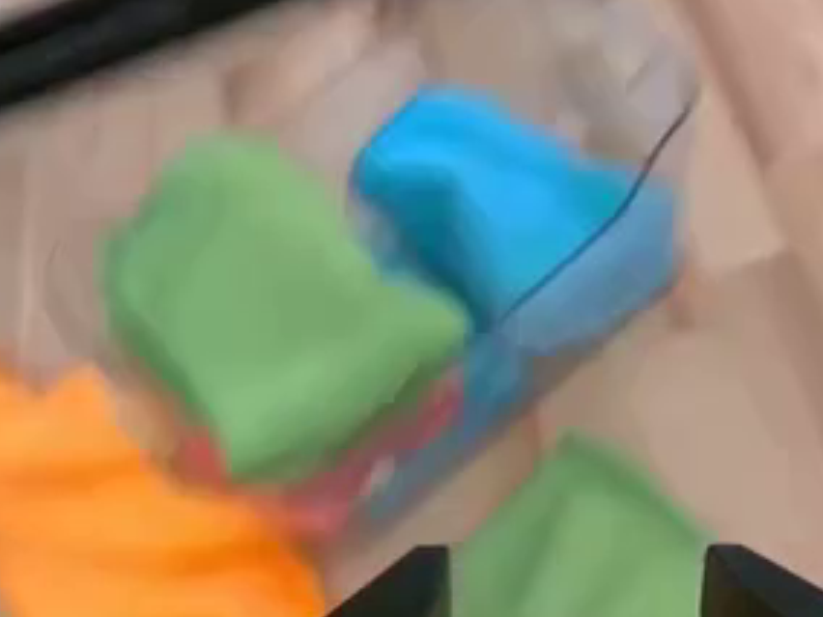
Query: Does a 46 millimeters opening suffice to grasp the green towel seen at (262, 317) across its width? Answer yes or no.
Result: No.
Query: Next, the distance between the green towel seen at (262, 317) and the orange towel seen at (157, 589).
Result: Straight-line distance, the green towel seen at (262, 317) to the orange towel seen at (157, 589): 144 millimeters.
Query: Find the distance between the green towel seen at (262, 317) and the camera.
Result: The scene depth at the green towel seen at (262, 317) is 369 millimeters.
